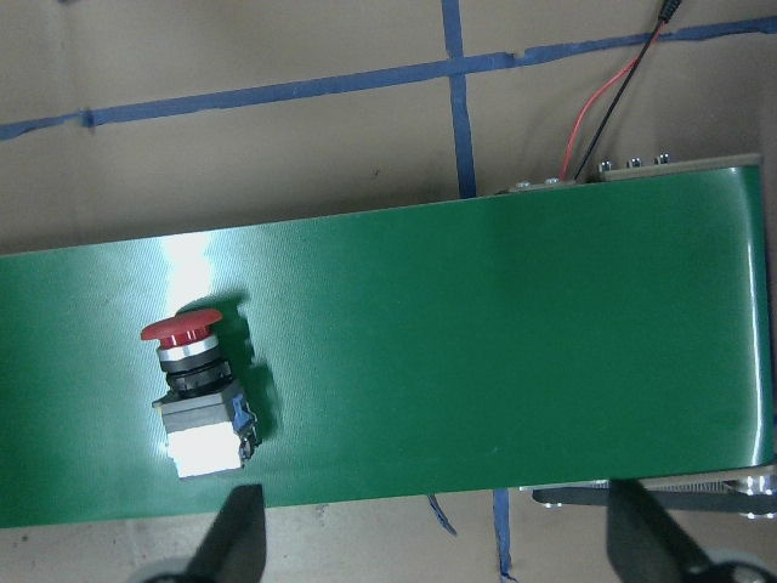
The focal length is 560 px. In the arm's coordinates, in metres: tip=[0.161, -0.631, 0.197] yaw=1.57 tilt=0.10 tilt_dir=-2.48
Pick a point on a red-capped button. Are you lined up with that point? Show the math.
Red-capped button: at (185, 328)
Spot straight below the gripper: (430, 394)
Offset right in the picture ≈ -0.119 m
Offset up in the picture ≈ 0.039 m
Picture right, in the arm's axes = (cos(yaw), sin(yaw)) = (cos(1.57), sin(1.57)) = (0.001, 1.000)
Picture up, in the arm's axes = (-sin(yaw), cos(yaw)) = (-1.000, 0.001)
Move = offset right × picture right + offset up × picture up = -0.119 × (0.001, 1.000) + 0.039 × (-1.000, 0.001) = (-0.039, -0.119) m
Target = tip + move = (0.161, -0.631) + (-0.039, -0.119) = (0.122, -0.750) m
Length of the move = √((-0.039)² + (-0.119)²) = 0.125 m
Lined up (within 0.02 m)? 0.125 ≥ 0.02, so no
